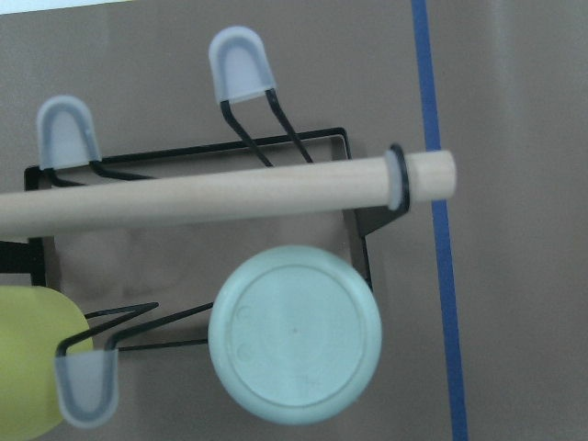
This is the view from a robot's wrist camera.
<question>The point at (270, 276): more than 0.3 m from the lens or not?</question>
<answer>No.</answer>
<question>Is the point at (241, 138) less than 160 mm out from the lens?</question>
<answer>No.</answer>
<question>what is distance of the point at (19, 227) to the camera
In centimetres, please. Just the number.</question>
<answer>11.9</answer>
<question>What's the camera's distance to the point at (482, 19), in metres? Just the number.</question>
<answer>0.303</answer>
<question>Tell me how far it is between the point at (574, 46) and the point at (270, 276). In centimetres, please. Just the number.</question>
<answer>29.5</answer>
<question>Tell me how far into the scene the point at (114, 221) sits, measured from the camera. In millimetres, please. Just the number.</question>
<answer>119</answer>
